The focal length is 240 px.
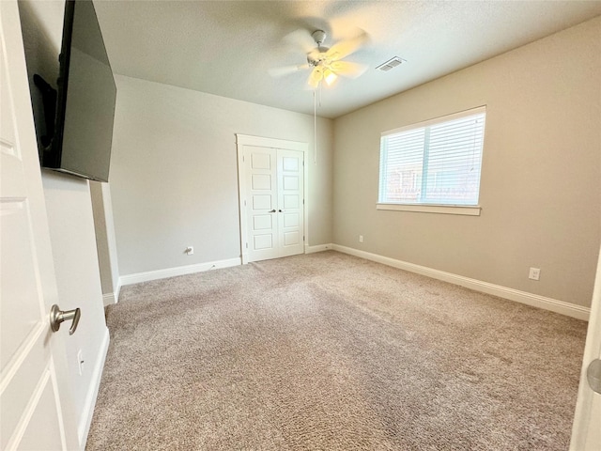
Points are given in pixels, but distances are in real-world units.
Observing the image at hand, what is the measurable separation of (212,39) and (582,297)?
4260 millimetres

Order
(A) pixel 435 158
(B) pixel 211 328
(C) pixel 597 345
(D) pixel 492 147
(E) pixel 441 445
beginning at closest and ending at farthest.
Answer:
(C) pixel 597 345, (E) pixel 441 445, (B) pixel 211 328, (D) pixel 492 147, (A) pixel 435 158

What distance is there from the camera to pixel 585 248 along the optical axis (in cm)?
221

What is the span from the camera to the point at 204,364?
1.73m

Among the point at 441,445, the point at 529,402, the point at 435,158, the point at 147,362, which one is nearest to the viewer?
the point at 441,445

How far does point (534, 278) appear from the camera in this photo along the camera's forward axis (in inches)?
99.2

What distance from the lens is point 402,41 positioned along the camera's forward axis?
236 centimetres

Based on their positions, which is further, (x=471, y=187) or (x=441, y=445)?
(x=471, y=187)

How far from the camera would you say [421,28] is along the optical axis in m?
2.18

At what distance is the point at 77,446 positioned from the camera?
0.80 meters

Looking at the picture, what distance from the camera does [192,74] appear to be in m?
3.00

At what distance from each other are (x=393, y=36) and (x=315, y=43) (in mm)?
737

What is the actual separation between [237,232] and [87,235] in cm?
242

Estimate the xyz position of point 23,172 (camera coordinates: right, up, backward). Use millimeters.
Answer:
(-680, 130, -594)

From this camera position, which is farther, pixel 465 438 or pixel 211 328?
pixel 211 328

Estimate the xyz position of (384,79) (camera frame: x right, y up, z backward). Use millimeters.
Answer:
(1092, 1898, -3141)

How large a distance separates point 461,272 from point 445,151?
5.19 ft

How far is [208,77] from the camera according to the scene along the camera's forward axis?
3.07 meters

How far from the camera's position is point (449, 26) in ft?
7.06

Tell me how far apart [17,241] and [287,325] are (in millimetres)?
1966

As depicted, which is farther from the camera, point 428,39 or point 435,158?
point 435,158

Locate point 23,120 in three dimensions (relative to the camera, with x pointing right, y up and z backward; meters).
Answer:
(-0.71, 0.27, -0.62)

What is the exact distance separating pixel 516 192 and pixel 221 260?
3965 millimetres
